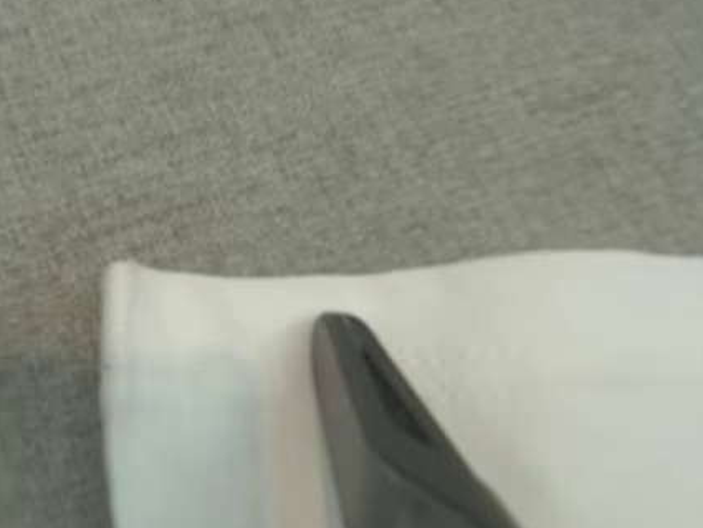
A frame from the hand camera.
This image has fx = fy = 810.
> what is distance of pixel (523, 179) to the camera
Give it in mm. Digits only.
120
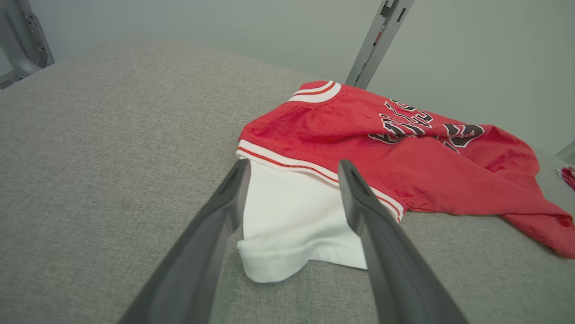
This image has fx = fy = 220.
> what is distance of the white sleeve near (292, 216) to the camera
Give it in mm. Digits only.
172
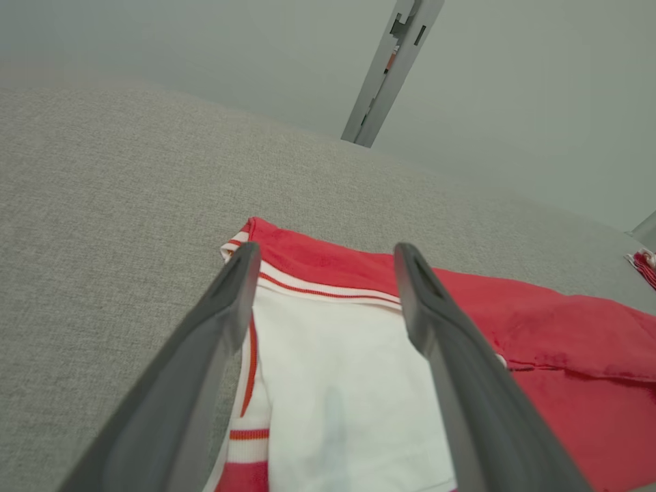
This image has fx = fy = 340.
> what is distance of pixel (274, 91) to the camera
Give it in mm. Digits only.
643
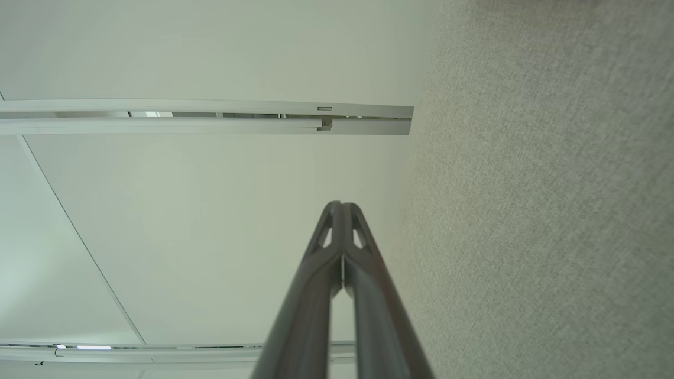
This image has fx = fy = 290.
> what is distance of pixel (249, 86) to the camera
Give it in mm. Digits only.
460
